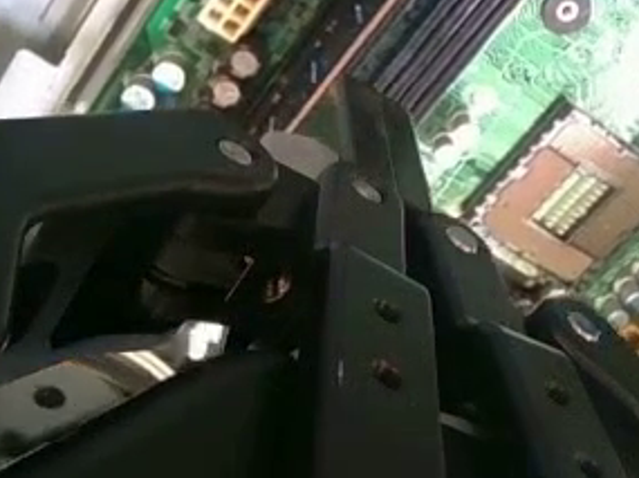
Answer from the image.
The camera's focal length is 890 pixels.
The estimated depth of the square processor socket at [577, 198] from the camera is 23.7 centimetres.
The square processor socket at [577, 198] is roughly 4.0 centimetres across.
